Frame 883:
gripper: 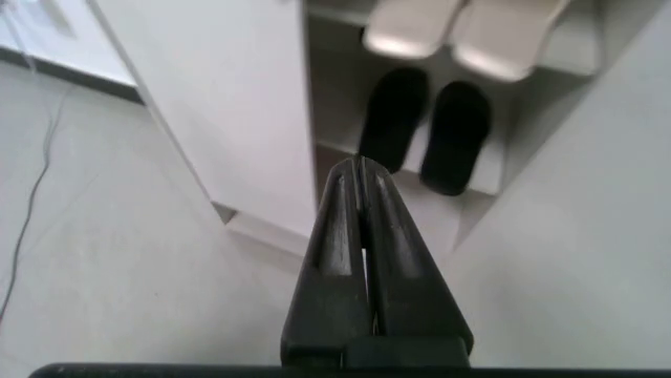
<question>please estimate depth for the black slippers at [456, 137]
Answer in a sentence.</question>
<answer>The camera sees the black slippers at [456, 137] at a depth of 476 mm.</answer>
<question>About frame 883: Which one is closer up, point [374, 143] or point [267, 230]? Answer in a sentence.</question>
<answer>Between point [267, 230] and point [374, 143], the nearer to the camera turns out to be point [374, 143].</answer>
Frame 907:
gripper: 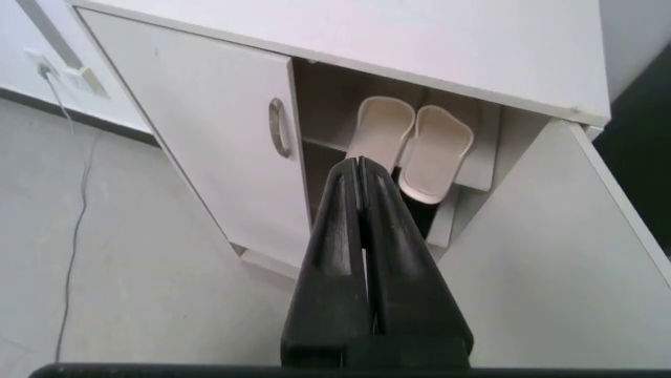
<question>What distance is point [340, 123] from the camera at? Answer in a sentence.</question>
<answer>The z-distance from the camera to point [340, 123] is 572 mm.</answer>
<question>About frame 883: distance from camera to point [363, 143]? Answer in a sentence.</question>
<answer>Point [363, 143] appears at a camera distance of 509 mm.</answer>
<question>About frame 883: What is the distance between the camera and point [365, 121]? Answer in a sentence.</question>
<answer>Relative to the camera, point [365, 121] sits at a depth of 548 mm.</answer>
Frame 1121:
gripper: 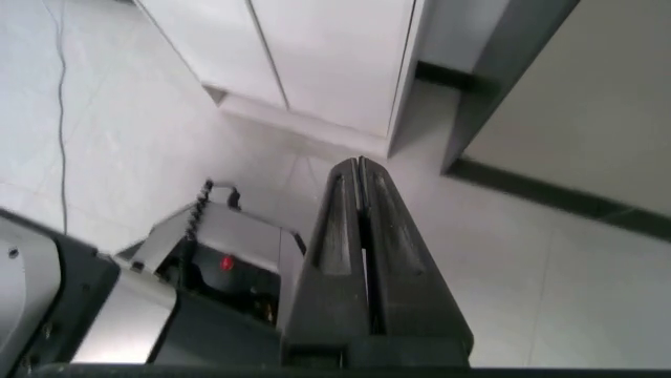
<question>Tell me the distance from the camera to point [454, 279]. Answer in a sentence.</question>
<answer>The image puts point [454, 279] at a depth of 1084 mm.</answer>
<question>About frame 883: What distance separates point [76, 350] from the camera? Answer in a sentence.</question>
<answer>The scene depth at point [76, 350] is 701 mm.</answer>
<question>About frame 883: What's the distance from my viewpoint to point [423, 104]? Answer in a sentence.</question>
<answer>From where the picture was taken, point [423, 104] is about 519 mm away.</answer>
